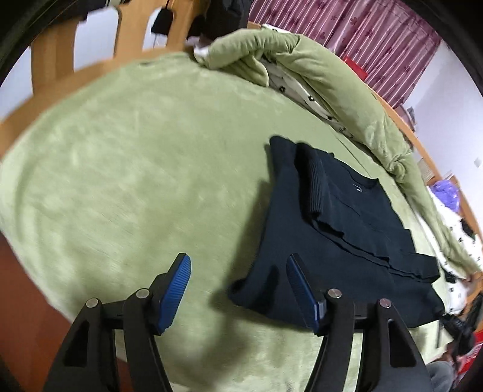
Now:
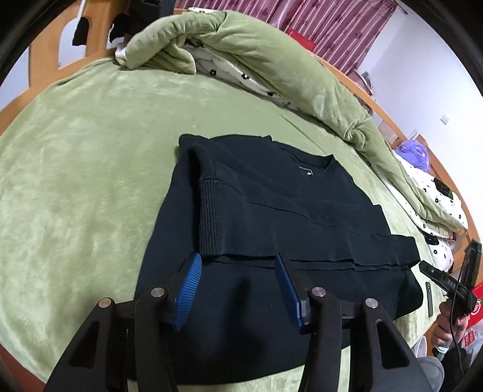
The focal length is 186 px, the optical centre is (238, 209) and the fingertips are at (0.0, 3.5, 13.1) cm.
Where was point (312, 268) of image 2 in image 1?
[360, 255]
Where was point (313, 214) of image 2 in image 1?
[364, 219]
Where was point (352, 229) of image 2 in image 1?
[389, 238]
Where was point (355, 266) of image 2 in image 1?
[389, 267]
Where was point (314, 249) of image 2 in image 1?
[366, 242]
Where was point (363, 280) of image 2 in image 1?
[394, 280]
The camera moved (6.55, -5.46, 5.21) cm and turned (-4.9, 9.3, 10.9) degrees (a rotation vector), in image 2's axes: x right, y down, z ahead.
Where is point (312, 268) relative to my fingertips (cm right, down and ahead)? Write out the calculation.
Same point in image 1: (360, 255)
Lens distortion: large, but it has little effect on this depth
Corrected for the turn = (360, 255) rotated by (4.9, -9.3, -10.9) degrees = (324, 217)
Disparity in y = 217 - 268 = -51 px
Pixels from centre = 217 - 209 = 8 px
Depth = (focal length * move down - pixels from centre * move ahead) / disparity = (186 * (-5.46) - 8 * 5.21) / (-51) = (-1015.56 - 41.68) / (-51) = -1057.24 / (-51) = 20.7 cm
Right of the camera ~ 9.1 cm
Down from the camera ~ 7.3 cm
From the fingertips = (right, down, depth) - fingertips = (9.1, 7.3, 20.7) - (0.0, 3.5, 13.1) = (9.1, 3.8, 7.6) cm
Would the fingertips close on that exact spot? no
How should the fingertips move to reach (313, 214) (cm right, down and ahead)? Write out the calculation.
Same point in image 1: (364, 219)
Lens distortion: too large to triangulate
Depth ~ 26.1 cm
Right of the camera ~ 11.1 cm
Down from the camera ~ 0.8 cm
From the fingertips = (right, down, depth) - fingertips = (11.1, 0.8, 26.1) - (0.0, 3.5, 13.1) = (11.1, -2.7, 13.0) cm
Would the fingertips close on that exact spot? no
